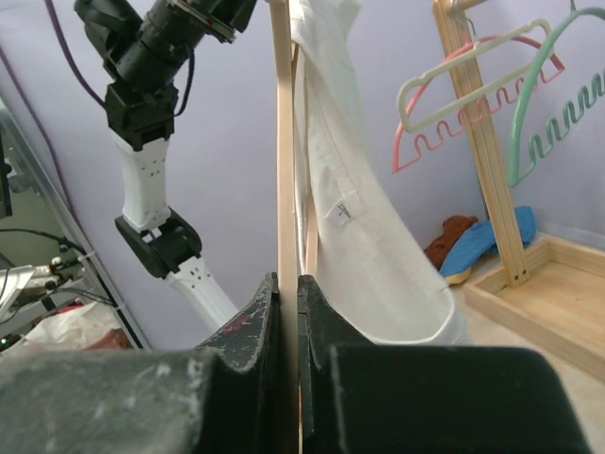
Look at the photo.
**Question:** Please tell me the depth of the spot at 397,54 as seen from the camera. I need it in cm.
**Answer:** 89.2

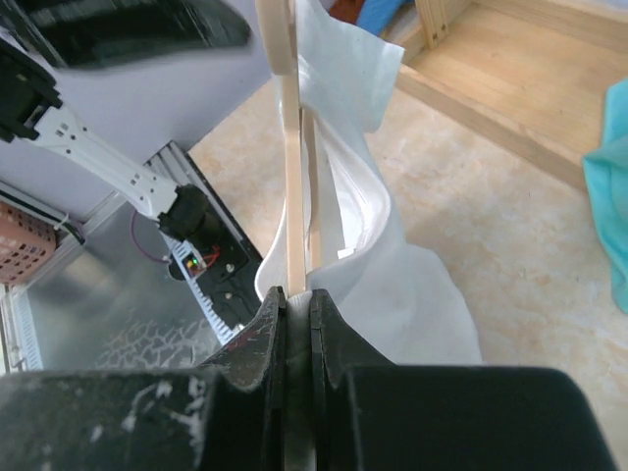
**Question:** Please tell me the depth of the spot at 535,151 as seen from the camera. I need it in cm.
**Answer:** 53.3

